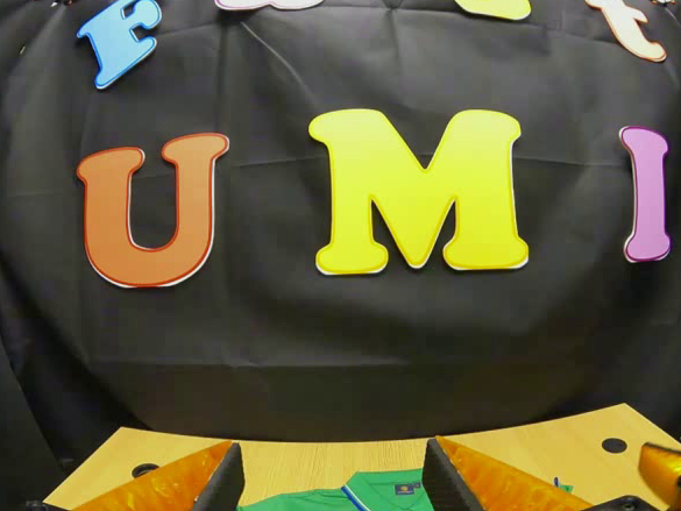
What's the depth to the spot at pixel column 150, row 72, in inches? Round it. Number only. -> 24
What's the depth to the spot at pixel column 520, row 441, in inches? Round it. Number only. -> 21
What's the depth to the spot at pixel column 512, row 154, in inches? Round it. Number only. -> 22
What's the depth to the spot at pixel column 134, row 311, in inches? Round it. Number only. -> 23
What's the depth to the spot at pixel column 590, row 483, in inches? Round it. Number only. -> 15
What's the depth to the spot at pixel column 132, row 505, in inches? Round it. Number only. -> 3
